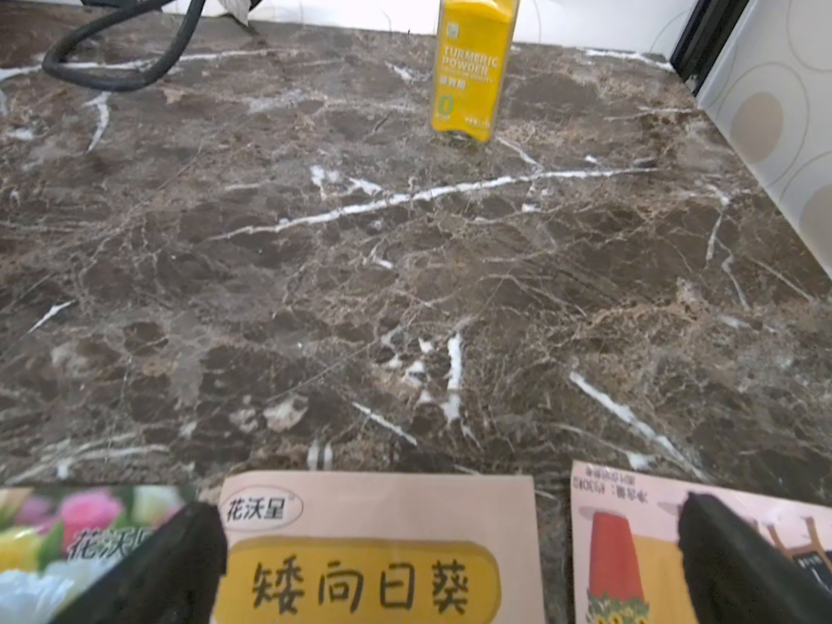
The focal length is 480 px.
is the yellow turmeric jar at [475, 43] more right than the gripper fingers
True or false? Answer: true
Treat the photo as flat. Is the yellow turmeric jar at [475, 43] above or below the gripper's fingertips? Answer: above
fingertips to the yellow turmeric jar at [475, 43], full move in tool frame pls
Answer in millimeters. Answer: 13 millimeters to the right / 66 millimeters up / 224 millimeters forward
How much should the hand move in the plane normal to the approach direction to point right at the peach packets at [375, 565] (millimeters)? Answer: 25 millimeters to the left / 67 millimeters down
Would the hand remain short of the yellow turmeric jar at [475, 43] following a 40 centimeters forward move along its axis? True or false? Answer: false
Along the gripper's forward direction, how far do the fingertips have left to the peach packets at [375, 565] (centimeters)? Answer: about 3.3 centimeters
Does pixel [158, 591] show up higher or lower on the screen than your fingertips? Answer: lower
